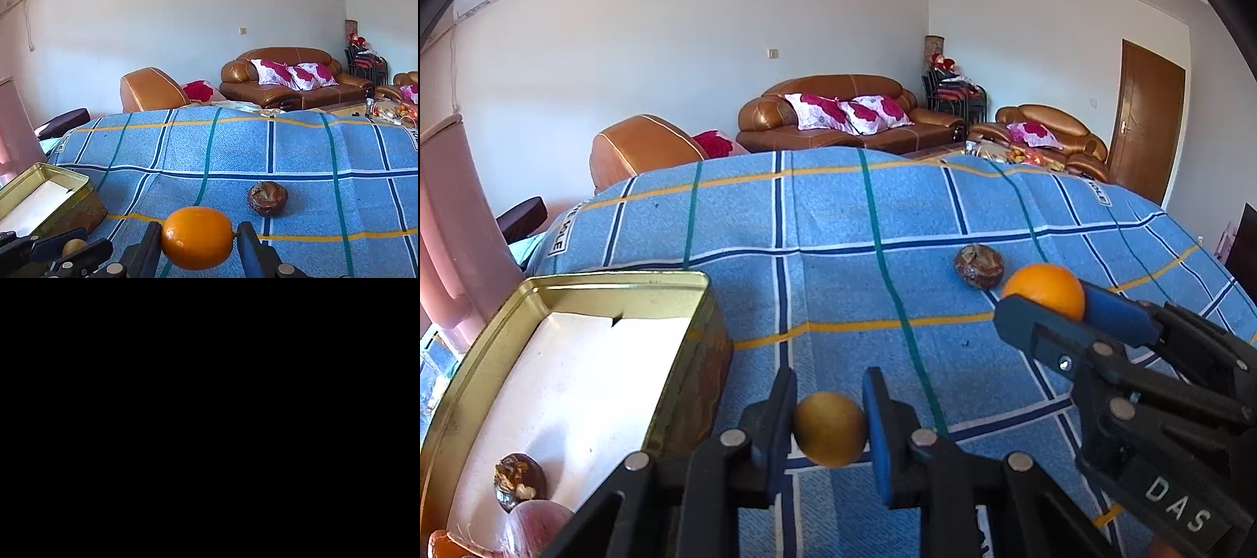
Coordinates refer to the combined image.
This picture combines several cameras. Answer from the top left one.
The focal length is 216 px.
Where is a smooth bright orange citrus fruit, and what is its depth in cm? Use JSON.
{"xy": [196, 238], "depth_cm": 10.1}
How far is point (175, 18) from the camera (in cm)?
199.3
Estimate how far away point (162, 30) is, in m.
2.016
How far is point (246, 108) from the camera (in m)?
1.422
